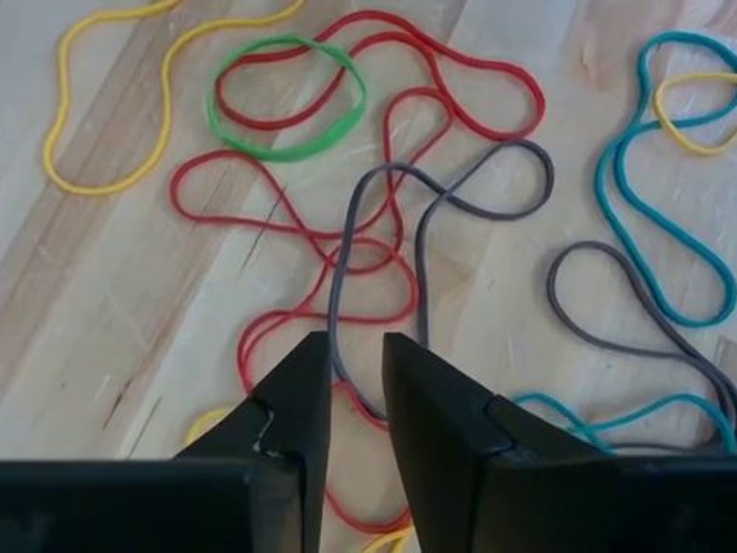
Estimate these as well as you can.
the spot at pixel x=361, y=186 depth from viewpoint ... 7 inches.
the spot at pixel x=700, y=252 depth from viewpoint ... 8 inches.
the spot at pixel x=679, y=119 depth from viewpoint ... 8 inches.
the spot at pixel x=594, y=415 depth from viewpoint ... 7 inches.
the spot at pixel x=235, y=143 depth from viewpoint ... 7 inches.
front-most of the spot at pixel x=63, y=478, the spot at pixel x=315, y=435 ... The spot at pixel x=63, y=478.
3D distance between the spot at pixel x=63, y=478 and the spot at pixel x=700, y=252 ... 9 inches.
